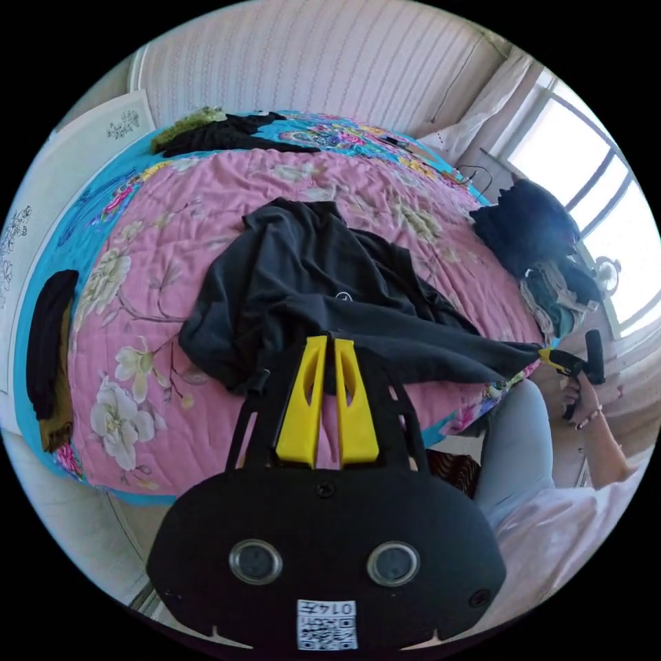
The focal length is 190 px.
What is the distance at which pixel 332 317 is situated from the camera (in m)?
0.246

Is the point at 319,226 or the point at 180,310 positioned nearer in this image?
the point at 180,310

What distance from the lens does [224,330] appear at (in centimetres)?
19.8

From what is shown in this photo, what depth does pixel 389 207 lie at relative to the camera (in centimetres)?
42.5

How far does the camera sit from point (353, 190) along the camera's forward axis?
16.37 inches

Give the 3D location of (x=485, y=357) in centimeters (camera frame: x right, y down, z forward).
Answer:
(27.3, 3.7, 28.4)

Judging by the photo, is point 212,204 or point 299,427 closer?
point 299,427

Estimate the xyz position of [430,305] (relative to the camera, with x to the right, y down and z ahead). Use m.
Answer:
(0.167, -0.053, 0.305)

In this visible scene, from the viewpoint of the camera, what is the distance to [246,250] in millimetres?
252

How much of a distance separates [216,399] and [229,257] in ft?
0.633

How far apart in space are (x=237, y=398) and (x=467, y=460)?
0.456 m

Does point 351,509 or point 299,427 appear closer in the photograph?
point 351,509

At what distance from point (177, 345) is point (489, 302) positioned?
2.021 feet

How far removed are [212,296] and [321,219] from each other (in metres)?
0.229

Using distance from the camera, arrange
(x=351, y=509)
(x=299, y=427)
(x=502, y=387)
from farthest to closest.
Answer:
(x=502, y=387) → (x=299, y=427) → (x=351, y=509)

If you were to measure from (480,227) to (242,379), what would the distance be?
0.837 metres

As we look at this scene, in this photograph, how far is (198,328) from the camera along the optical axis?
0.179 metres

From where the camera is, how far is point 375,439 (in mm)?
64

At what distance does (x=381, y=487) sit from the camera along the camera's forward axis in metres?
0.045

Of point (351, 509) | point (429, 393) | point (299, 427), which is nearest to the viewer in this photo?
point (351, 509)

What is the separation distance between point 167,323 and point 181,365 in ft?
0.199

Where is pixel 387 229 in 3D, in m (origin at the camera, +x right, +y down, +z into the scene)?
(0.122, -0.239, 0.386)

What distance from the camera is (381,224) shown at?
0.387m
